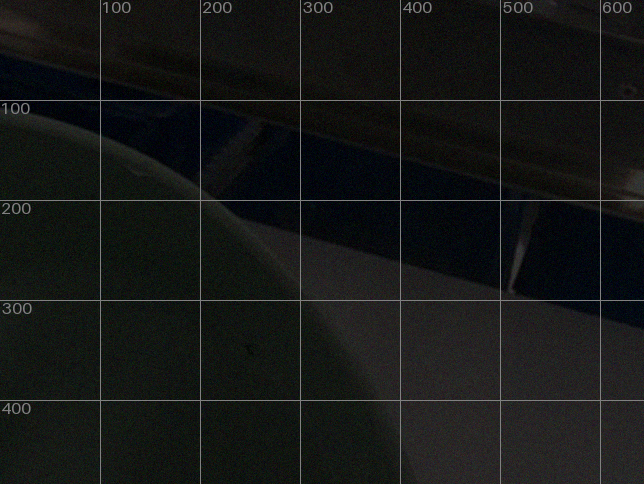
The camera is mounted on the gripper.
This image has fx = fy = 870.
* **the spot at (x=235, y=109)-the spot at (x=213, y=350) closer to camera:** the spot at (x=213, y=350)
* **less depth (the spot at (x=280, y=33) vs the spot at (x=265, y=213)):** the spot at (x=280, y=33)
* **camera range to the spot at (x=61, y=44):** 57.6 cm
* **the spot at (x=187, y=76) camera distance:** 56.2 cm
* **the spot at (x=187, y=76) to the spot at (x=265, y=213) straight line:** 63.6 cm
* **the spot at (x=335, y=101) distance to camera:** 54.1 cm
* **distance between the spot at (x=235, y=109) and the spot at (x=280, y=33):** 5.2 cm
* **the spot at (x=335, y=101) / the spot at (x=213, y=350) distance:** 43.1 cm
